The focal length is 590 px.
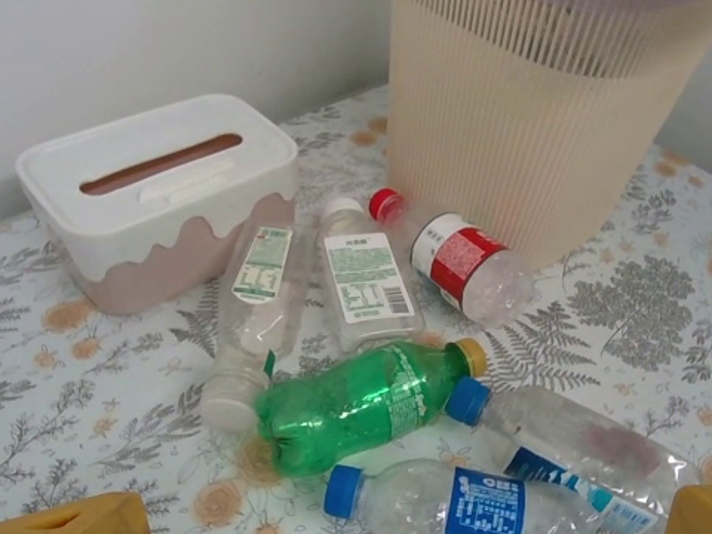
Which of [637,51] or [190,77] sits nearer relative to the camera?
[637,51]

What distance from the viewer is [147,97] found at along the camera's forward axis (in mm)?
608

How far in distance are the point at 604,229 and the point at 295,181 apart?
1.050 feet

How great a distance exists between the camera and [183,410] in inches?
16.05

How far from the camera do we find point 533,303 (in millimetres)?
504

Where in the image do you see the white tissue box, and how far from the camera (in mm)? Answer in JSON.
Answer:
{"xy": [157, 190], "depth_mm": 438}

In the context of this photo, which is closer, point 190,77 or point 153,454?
point 153,454

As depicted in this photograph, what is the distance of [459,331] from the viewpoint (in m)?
0.47

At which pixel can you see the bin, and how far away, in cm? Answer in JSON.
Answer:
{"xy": [551, 79], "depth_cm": 39.9}

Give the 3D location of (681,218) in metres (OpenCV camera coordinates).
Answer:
(0.353, -0.053, 0.612)

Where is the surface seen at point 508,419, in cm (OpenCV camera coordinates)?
(9.7, 9.7, 36.3)

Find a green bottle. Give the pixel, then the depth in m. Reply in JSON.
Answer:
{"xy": [365, 398], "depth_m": 0.358}

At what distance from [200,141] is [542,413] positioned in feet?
1.11

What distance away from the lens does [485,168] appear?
1.539ft

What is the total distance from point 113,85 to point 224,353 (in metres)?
0.33

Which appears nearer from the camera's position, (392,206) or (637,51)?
(637,51)

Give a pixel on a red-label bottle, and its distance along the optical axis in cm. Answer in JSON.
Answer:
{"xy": [462, 260], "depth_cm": 44.4}

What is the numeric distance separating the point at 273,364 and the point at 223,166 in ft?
0.53

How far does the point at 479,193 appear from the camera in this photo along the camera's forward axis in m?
0.49

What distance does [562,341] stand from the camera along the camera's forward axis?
47.5 centimetres

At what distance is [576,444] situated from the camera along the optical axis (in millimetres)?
346
